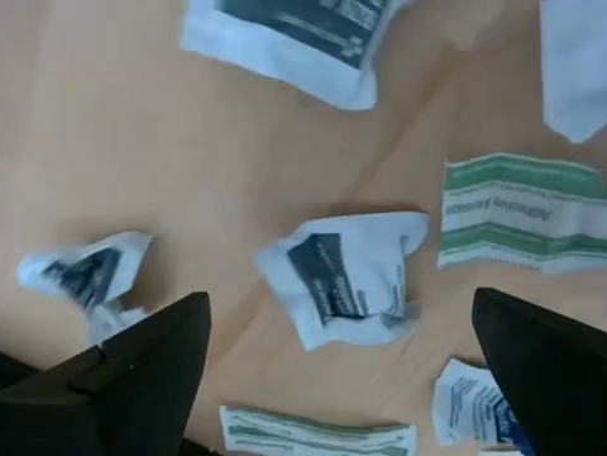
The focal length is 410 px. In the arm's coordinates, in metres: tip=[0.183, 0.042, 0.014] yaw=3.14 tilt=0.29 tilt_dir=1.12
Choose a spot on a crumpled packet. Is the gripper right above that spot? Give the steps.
Crumpled packet: pixel (345, 275)
Where the gripper would land: (343, 253)
Gap right in the image: about 0.001 m
Gap up in the image: about -0.008 m
Image right, in the arm's axes = (cos(yaw), sin(yaw)) = (cos(3.14), sin(3.14)) = (-1.000, 0.002)
Image up, in the arm's axes = (-sin(yaw), cos(yaw)) = (-0.002, -1.000)
Move = gap right * image right + gap up * image up = 0.001 * (-1.000, 0.002) + (-0.008) * (-0.002, -1.000) = (-0.001, 0.008) m
Goal = tip + move = (0.183, 0.042) + (-0.001, 0.008) = (0.182, 0.050) m
Distance to move = sqrt((-0.001)^2 + 0.008^2) = 0.008 m
Lined up (within 0.02 m)? 0.008 < 0.02, so yes
